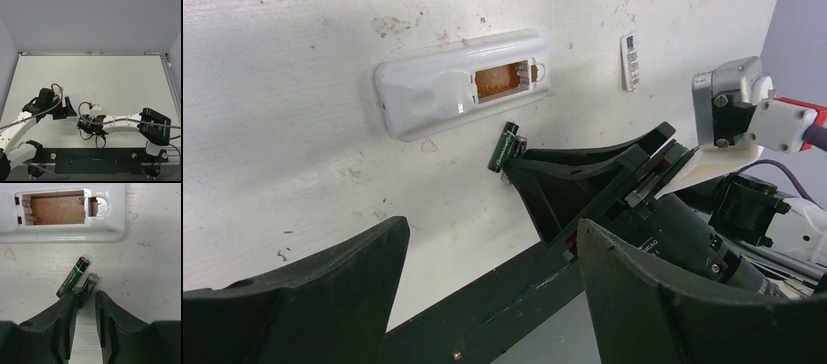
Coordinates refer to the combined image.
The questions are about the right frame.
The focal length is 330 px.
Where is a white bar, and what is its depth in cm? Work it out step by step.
Location: (433, 95)
Edge pixels: (455, 47), (476, 119)
Size in pixels = sqrt((476 - 455)^2 + (119 - 47)^2) = 75 px
True size: about 4.8 cm
Depth = focal length * true size / size in pixels = 330 * 4.8 / 75 = 21.1 cm
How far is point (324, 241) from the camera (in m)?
0.21
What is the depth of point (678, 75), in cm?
41.7
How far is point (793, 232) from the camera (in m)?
0.38
